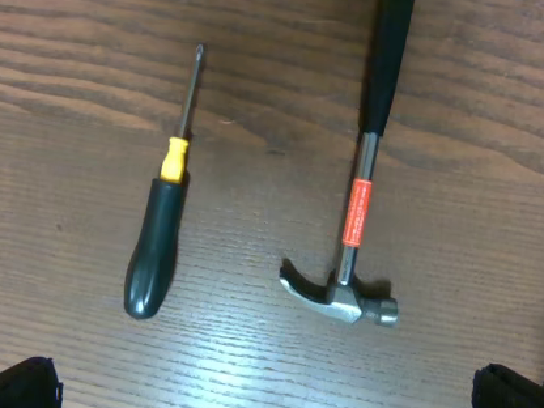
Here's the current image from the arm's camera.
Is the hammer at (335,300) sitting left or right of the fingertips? Right.
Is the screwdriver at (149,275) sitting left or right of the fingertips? Left.
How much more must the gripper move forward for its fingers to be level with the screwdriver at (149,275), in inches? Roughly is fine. 5 in.
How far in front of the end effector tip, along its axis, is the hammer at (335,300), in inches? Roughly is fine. 5 in.
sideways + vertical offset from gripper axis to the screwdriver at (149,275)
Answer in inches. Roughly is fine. 2 in to the left / 2 in down.
